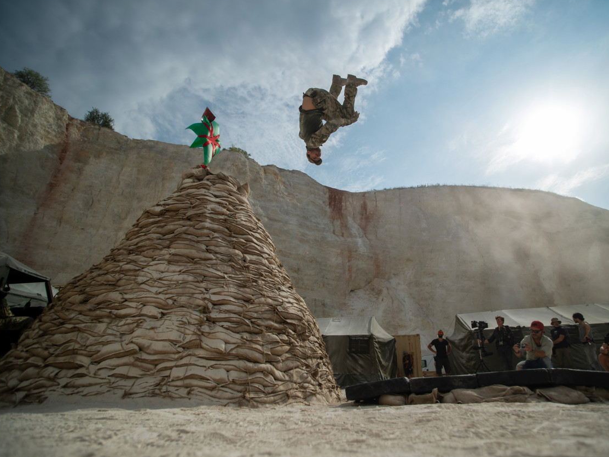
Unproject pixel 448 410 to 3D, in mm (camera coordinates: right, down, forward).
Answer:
(1014, 1274, 2207)

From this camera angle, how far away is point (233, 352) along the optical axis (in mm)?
2931

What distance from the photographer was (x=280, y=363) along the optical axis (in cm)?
321

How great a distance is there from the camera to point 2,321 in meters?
3.96

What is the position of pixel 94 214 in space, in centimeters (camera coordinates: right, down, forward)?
(-801, -55, 1284)

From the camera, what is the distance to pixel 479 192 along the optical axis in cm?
1902

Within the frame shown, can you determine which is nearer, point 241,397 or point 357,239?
point 241,397

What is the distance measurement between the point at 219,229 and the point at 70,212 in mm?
11581

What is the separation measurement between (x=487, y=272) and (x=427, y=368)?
725cm

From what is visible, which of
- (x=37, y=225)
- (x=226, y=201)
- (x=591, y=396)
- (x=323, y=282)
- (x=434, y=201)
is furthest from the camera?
(x=434, y=201)

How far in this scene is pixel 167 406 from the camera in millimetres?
2527

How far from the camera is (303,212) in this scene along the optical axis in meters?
16.8

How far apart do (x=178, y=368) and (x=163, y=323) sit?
431 mm

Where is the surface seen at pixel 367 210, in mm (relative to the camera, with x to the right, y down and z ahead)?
(3693, -1051, 18450)

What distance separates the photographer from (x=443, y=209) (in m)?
18.7

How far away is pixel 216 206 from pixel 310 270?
38.1 feet

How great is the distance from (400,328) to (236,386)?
13523 mm

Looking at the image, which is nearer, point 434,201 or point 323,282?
point 323,282

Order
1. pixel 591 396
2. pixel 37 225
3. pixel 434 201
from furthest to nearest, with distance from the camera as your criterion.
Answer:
pixel 434 201, pixel 37 225, pixel 591 396

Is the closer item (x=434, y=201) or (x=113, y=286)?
(x=113, y=286)

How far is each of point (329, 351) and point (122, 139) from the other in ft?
41.3

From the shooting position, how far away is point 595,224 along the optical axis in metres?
17.4

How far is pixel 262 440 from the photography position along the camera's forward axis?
65.1 inches
